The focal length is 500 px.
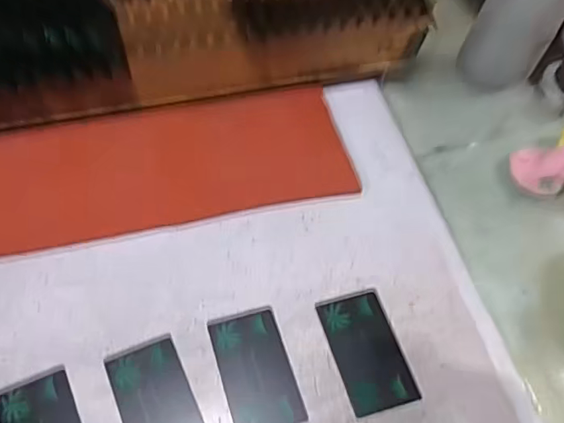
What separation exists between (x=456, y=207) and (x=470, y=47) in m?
0.170

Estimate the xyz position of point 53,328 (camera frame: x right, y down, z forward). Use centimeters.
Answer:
(-16.3, 8.4, 33.9)

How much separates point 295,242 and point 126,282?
0.440 ft

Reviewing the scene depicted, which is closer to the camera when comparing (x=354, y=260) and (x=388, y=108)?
(x=354, y=260)

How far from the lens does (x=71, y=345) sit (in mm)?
333

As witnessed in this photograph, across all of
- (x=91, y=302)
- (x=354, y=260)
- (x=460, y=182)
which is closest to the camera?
(x=91, y=302)

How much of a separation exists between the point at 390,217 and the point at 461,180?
8.2cm

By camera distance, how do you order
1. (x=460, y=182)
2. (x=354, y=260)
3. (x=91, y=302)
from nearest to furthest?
(x=91, y=302) → (x=354, y=260) → (x=460, y=182)

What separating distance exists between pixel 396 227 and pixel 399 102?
0.149m

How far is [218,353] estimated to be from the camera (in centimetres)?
34.0

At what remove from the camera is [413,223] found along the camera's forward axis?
0.411m

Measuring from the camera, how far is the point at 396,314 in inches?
14.48

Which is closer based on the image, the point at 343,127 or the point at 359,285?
the point at 359,285

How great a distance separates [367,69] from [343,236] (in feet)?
0.570

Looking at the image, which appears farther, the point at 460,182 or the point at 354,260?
the point at 460,182

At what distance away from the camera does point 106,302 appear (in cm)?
35.6

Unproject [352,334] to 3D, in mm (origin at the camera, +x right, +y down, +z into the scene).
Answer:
(51, 90, 356)

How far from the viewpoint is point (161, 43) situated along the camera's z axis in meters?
0.403

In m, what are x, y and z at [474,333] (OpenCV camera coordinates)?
(0.140, 0.090, 0.365)

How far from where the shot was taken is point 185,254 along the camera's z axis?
0.381 m

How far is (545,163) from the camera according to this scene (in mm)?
450

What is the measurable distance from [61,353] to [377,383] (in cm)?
22.2

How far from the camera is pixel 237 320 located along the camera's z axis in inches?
13.92
